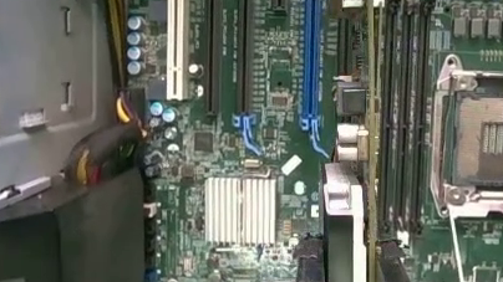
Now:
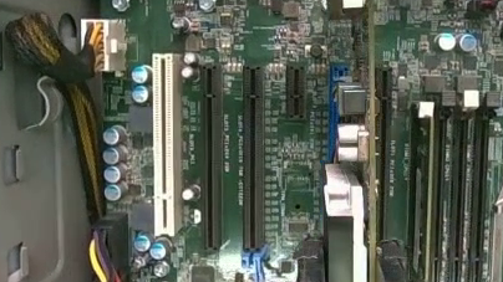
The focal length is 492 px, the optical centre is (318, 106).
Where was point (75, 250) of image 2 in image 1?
[104, 108]
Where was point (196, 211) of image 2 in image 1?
[199, 87]
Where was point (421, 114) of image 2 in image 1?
[375, 4]
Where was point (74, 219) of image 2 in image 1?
[103, 85]
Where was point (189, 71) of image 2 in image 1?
out of view
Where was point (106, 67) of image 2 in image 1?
out of view
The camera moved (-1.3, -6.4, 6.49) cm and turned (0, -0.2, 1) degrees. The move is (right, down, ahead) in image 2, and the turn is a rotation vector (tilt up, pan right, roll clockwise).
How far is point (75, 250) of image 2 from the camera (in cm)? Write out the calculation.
Match in image 1: (104, 108)
Lens distortion: small
Without the rotation = (104, 108) rotated by (0, 0.2, -1) degrees = (106, 112)
Parallax in y = 112 − 250 = -138 px
Pixels from centre = 112 − 106 = 6 px
Depth = (focal length × move down − pixels from centre × move ahead) / parallax = (492 × (-6.4) − 6 × 6.49) / (-138) = (-3148.8 − 38.94) / (-138) = -3187.74 / (-138) = 23.1 cm
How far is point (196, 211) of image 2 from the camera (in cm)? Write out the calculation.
Match in image 1: (199, 87)
Lens distortion: small
Without the rotation = (199, 87) rotated by (0, 0.2, -1) degrees = (201, 89)
Parallax in y = 89 − 211 = -122 px
Pixels from centre = 89 − 106 = -17 px
Depth = (focal length × move down − pixels from centre × move ahead) / parallax = (492 × (-6.4) − (-17) × 6.49) / (-122) = (-3148.8 − (-110.33)) / (-122) = -3038.47 / (-122) = 24.9 cm
